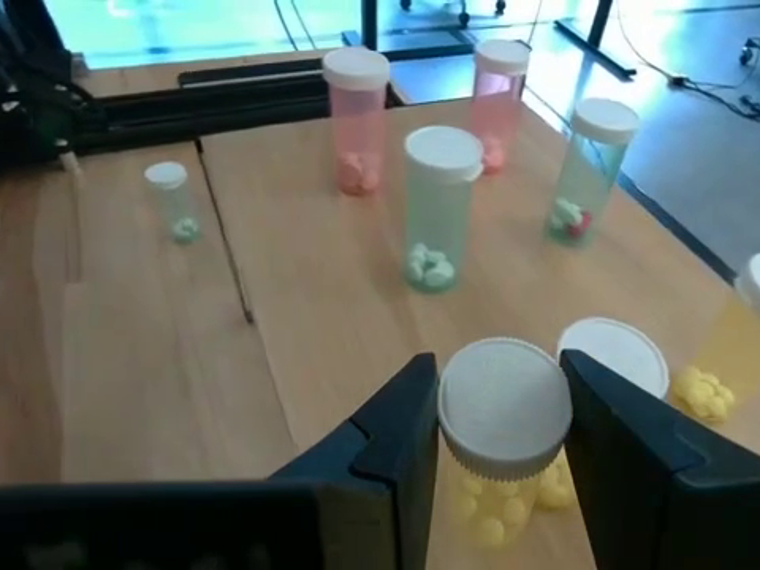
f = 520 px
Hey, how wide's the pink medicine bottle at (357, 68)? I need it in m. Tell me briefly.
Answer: Close to 0.023 meters.
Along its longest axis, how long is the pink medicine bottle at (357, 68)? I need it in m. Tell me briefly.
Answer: I'd guess 0.065 meters.
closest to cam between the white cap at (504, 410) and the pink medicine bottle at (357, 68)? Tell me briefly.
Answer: Pretty sure it's the white cap.
